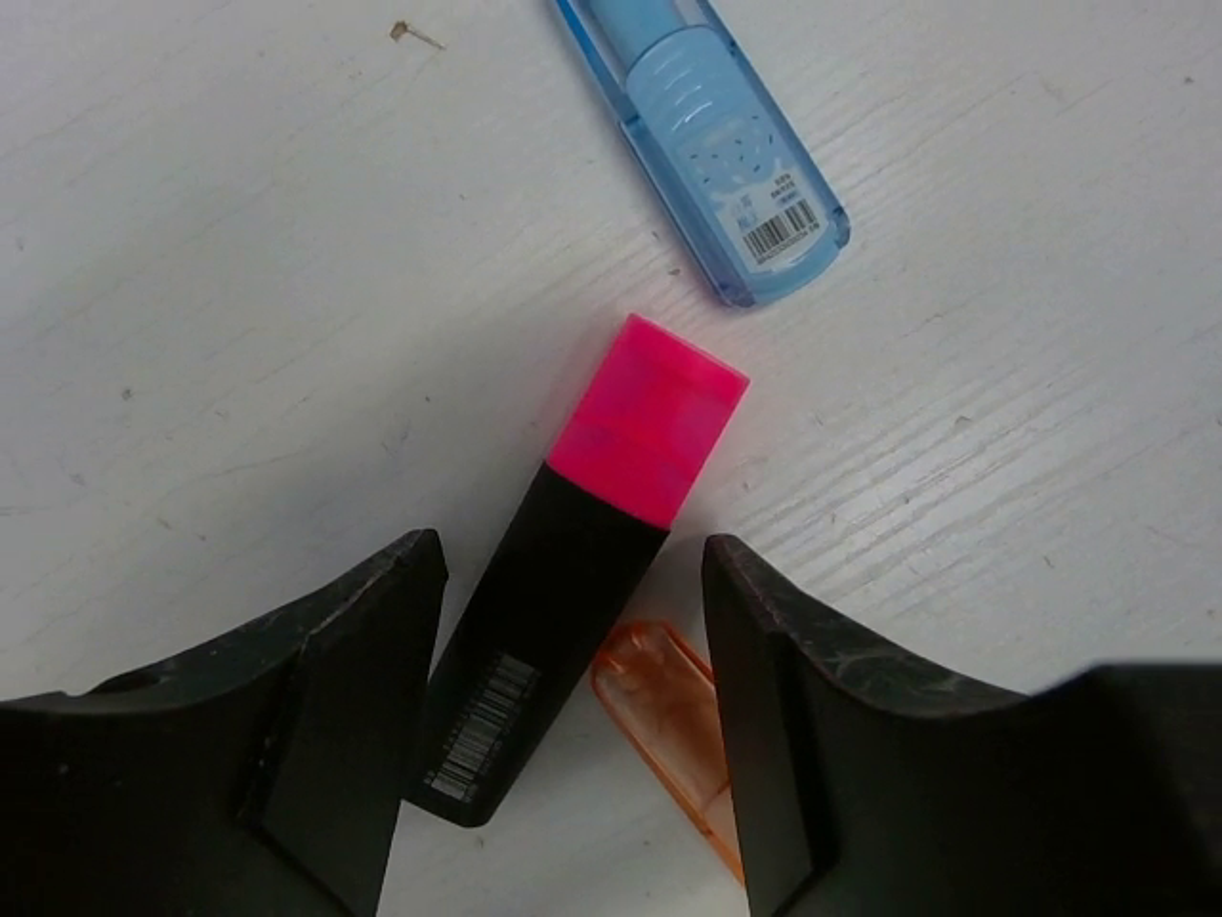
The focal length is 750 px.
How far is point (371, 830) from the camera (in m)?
0.11
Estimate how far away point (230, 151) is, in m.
0.14
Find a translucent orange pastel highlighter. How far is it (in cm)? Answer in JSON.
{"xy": [652, 679], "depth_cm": 14.7}
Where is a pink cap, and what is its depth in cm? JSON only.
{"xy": [638, 440], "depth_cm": 13.5}
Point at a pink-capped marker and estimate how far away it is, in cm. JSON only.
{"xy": [592, 524], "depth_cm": 13.7}
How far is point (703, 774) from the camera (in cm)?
14.8
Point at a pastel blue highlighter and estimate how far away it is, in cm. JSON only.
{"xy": [760, 220], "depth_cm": 13.3}
